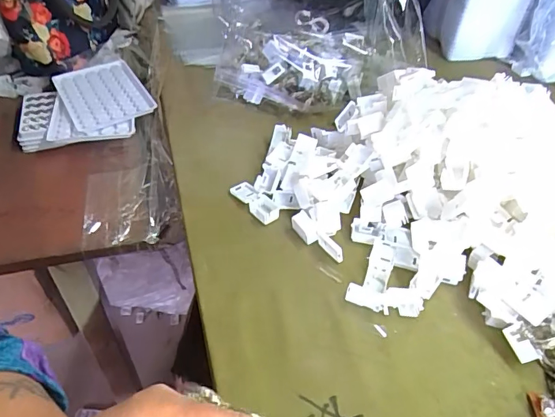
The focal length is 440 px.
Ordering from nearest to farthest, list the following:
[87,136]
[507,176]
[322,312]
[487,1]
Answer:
[322,312] < [507,176] < [87,136] < [487,1]

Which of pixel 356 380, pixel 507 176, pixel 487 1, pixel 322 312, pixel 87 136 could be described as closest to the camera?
pixel 356 380

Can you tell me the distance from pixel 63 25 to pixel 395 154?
478 mm

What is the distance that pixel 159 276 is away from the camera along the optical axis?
106.7 centimetres

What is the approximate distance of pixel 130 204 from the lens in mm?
463

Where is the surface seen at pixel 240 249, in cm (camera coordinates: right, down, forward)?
(-3.2, 3.5, 37.8)

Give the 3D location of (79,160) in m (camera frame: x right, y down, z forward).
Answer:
(-0.226, -0.055, 0.508)

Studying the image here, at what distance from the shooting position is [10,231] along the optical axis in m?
0.438

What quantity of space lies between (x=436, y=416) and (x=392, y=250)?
0.427 feet

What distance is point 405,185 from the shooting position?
1.237 ft

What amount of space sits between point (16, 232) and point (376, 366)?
361 mm

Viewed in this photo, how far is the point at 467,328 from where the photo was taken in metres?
0.333

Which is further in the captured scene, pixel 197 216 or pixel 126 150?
pixel 126 150

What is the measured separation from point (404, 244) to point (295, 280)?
0.101 m

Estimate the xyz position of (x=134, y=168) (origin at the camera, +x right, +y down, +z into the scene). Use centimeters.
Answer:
(-15.9, -4.5, 49.5)

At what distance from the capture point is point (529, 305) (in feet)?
1.048

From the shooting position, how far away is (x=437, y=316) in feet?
1.104

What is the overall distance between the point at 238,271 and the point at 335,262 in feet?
0.263

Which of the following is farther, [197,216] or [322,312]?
[197,216]

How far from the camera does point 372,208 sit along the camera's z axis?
383mm

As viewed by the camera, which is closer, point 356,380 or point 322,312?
point 356,380

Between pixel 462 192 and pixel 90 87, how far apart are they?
0.459 m

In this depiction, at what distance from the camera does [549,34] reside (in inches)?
21.32
